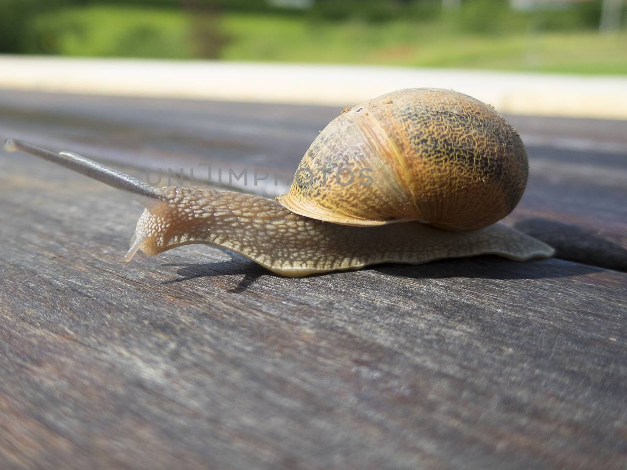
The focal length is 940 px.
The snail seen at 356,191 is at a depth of 5 inches.
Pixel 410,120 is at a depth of 5 inches.
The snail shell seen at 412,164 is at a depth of 5 inches.
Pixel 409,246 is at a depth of 5 inches.
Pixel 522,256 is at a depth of 5 inches.
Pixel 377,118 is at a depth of 5 inches.
